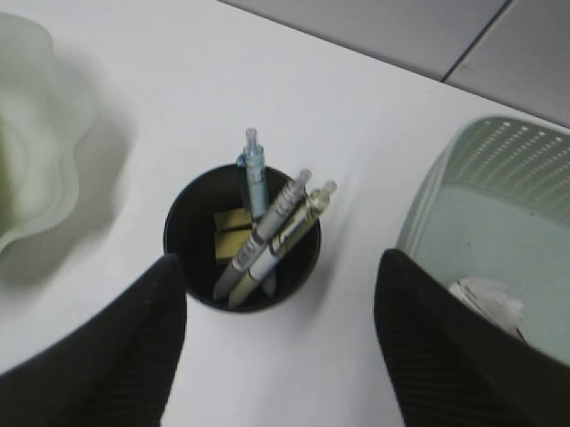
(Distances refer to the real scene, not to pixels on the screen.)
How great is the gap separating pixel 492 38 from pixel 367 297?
205 mm

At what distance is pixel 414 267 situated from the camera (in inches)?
4.27

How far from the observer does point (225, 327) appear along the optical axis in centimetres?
31.5

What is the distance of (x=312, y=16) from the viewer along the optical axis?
356mm

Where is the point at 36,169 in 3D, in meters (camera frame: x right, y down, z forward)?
(-0.172, -0.030, 0.311)

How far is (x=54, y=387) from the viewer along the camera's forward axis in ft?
0.211

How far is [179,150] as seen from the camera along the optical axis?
1.118 feet

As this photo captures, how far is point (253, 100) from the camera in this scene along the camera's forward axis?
0.355 m

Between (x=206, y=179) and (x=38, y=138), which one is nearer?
(x=206, y=179)

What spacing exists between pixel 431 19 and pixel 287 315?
0.235m

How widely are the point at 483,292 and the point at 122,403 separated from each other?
302 mm

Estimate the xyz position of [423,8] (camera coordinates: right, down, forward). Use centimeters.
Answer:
(9.7, -14.3, 30.8)

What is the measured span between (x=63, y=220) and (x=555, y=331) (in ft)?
1.199

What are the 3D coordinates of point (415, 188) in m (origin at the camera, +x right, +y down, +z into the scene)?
(0.102, -0.020, 0.348)

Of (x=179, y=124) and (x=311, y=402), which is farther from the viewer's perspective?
(x=179, y=124)

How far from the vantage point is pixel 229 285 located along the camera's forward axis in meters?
0.236

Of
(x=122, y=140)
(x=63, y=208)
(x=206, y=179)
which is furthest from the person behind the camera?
(x=122, y=140)

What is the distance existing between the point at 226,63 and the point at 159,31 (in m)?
0.061

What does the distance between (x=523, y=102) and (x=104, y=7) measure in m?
0.352

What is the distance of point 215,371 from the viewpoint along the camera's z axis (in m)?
0.309

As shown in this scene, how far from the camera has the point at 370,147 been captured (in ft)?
1.156

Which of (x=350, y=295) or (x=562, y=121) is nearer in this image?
(x=350, y=295)

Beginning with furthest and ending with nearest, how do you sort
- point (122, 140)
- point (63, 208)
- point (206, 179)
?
point (122, 140) → point (63, 208) → point (206, 179)
